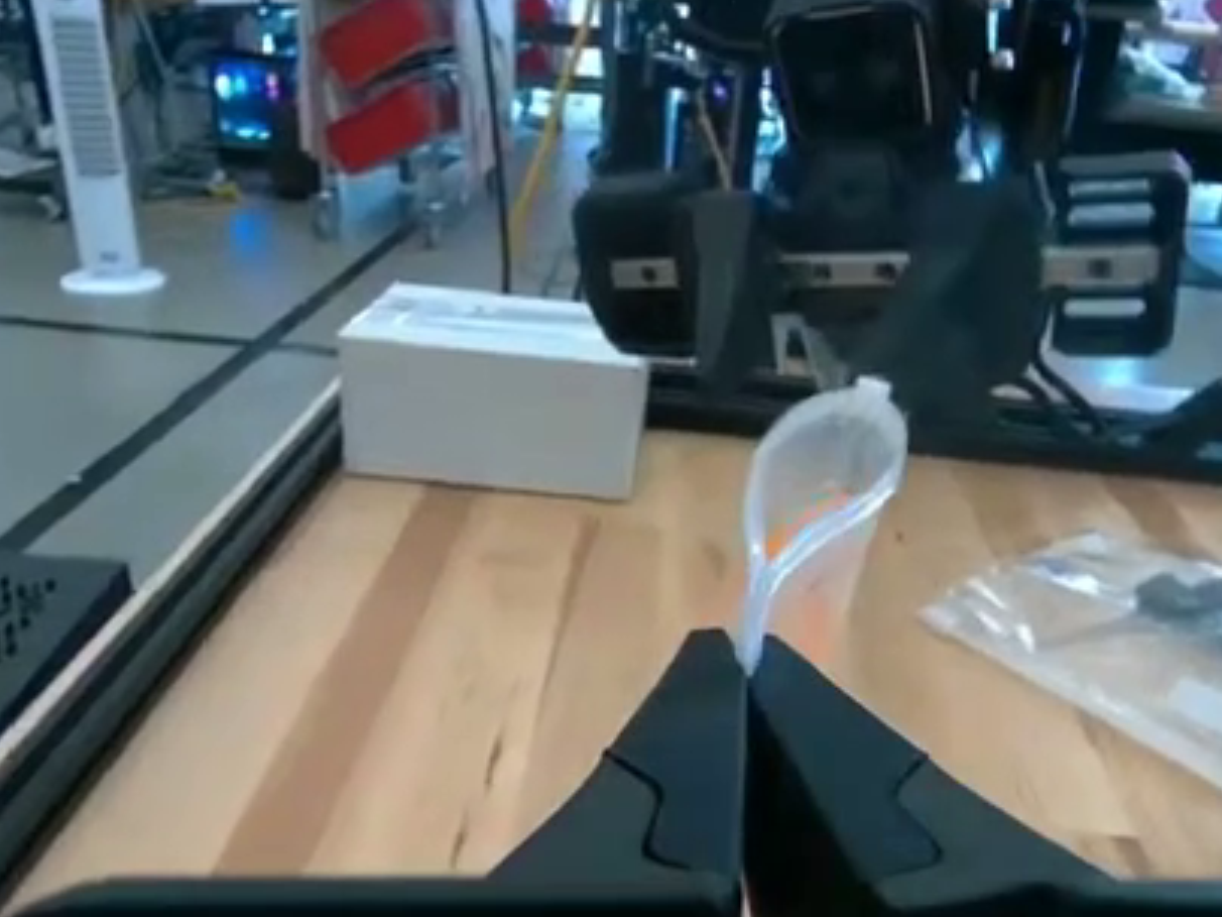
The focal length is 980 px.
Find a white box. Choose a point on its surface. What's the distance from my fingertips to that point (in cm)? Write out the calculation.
Where the fingertips would meet: pixel (740, 686), depth ≈ 11.0 cm
White box: pixel (497, 397), depth ≈ 50.5 cm
Forward = object depth − fingertip depth = 50.5 − 11.0 = 39.5 cm
Right of the fingertips ≈ -8.8 cm
Down from the fingertips ≈ -7.9 cm
Straight-line distance = √(forward² + right² + down²) = √(39.5² + (-8.8)² + (-7.9)²) = 41.2 cm
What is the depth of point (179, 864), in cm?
30.1
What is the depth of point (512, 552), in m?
0.48
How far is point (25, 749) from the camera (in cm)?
31.5
